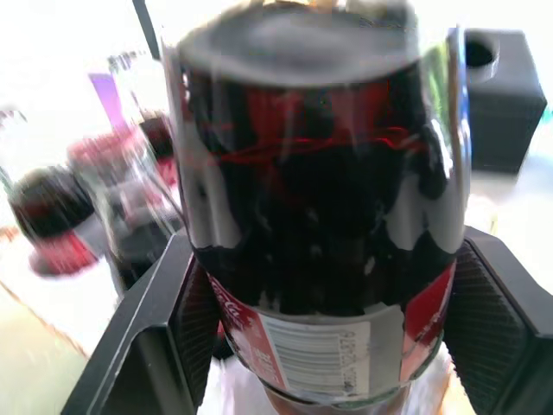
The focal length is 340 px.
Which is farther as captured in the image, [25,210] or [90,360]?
[25,210]

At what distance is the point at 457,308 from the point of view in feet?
0.230

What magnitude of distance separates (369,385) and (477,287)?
0.092 feet

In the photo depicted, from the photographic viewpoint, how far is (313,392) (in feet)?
0.216

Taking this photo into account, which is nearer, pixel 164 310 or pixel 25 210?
pixel 164 310

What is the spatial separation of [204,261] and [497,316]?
0.053 metres

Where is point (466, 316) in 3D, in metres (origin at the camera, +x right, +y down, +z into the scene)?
(0.039, 0.022, 0.067)

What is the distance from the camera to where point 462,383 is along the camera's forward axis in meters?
0.069

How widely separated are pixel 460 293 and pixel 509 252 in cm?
1.2

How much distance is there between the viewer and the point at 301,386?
0.216 feet

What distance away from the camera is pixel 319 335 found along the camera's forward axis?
0.056m

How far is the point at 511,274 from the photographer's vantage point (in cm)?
6.2

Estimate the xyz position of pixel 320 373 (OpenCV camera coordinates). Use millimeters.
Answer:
(9, 30, 62)

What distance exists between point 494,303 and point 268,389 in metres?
0.051

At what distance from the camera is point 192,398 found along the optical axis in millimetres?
66

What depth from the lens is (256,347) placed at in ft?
0.208

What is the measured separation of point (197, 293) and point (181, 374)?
1.5 cm

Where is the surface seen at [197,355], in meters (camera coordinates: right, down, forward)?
(-0.015, 0.029, 0.066)

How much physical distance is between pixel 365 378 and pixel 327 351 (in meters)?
0.012

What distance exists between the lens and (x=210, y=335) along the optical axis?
0.237 feet
